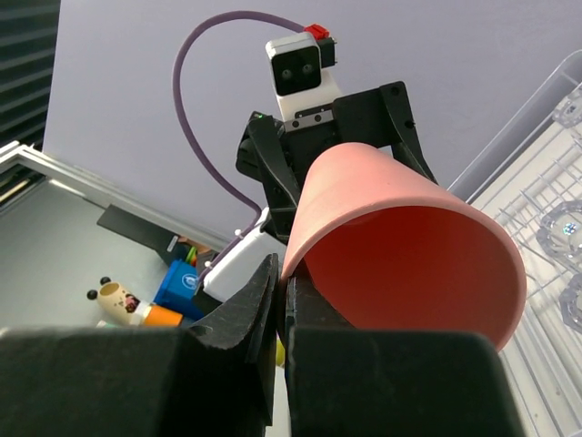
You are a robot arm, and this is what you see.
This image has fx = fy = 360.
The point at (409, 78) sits 63.6 centimeters from the camera.
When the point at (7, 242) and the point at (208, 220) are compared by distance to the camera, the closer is the point at (208, 220).
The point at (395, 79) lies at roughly 64.0 centimeters from the camera.
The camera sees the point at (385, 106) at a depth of 29.2 centimeters.
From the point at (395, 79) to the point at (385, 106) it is 39.5 centimeters.
